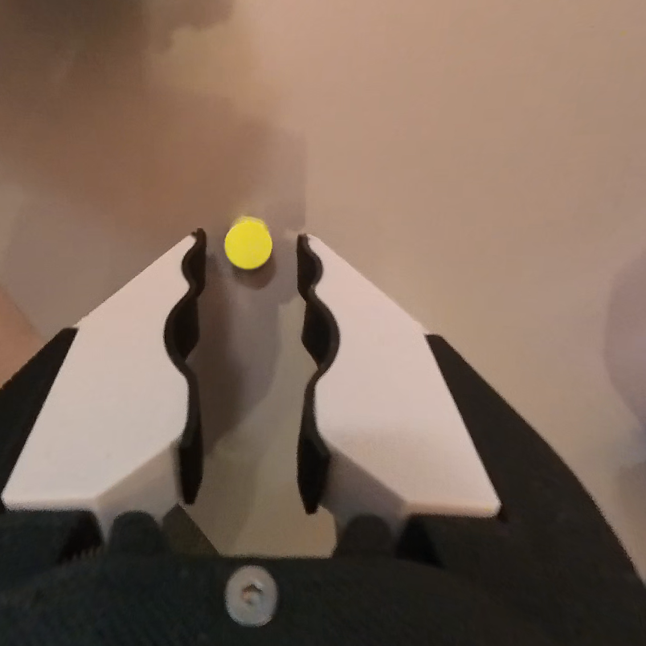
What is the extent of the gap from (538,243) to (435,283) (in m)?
0.039

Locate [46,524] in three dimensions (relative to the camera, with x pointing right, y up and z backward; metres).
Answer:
(-0.037, -0.026, -0.058)

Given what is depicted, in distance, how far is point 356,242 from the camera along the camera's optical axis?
168 mm

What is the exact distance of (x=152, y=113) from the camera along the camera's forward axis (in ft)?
0.457

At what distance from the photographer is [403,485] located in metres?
0.070

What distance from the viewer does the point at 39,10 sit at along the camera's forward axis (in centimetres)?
12.2

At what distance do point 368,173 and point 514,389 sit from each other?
0.351 feet

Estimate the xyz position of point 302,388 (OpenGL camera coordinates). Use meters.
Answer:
(-0.010, -0.025, -0.189)

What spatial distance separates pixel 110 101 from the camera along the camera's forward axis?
0.136 metres

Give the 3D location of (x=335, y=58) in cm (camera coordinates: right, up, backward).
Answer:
(0.3, 8.6, -14.2)

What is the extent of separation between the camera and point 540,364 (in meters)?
0.199

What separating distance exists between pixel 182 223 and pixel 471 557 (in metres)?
0.131

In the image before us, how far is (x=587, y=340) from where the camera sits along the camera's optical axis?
0.197 metres

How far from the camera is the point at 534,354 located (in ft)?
0.644

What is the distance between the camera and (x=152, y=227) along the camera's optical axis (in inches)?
6.07
